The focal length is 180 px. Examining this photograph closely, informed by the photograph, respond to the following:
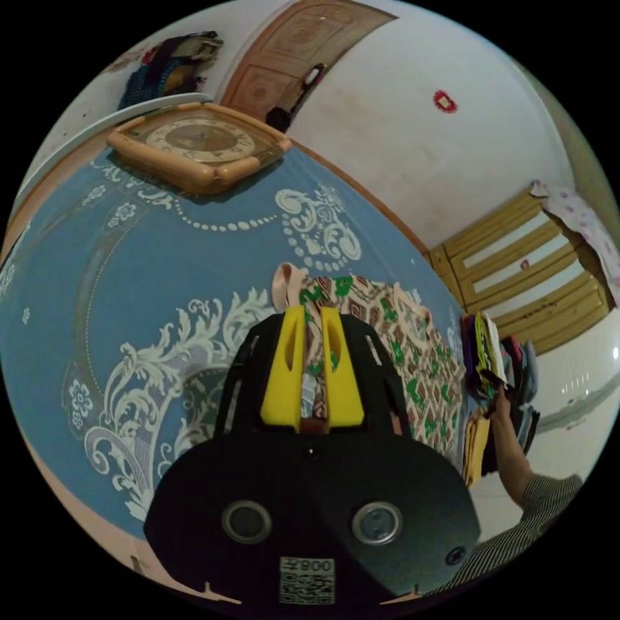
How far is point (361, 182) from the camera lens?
1.61 meters

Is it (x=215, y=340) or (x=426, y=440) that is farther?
(x=426, y=440)

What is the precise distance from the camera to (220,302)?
0.751 ft

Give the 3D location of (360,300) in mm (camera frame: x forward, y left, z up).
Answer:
(367, -99, 31)

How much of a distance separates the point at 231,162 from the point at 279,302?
26.6 cm

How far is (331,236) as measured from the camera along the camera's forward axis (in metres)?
0.41

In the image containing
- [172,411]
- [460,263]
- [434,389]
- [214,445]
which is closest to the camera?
[214,445]

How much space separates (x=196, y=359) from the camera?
190 mm

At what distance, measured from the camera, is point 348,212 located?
0.49 metres

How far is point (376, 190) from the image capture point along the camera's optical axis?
1671mm

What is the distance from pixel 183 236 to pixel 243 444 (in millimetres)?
297

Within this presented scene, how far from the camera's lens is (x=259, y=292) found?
266mm

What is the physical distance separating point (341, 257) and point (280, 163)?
349mm

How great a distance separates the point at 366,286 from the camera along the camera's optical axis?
0.39m

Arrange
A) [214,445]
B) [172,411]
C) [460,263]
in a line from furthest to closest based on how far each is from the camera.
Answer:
[460,263], [172,411], [214,445]

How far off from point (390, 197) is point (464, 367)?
191.3 cm

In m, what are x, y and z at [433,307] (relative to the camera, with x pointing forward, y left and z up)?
(0.616, -0.469, 0.030)

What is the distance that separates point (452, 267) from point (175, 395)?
2698 mm

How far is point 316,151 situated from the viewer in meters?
1.36

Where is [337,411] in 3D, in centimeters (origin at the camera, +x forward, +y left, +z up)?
(6.4, -1.0, -3.7)

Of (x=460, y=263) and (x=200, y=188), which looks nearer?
(x=200, y=188)

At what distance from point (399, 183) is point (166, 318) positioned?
7.442 feet

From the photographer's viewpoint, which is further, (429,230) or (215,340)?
(429,230)
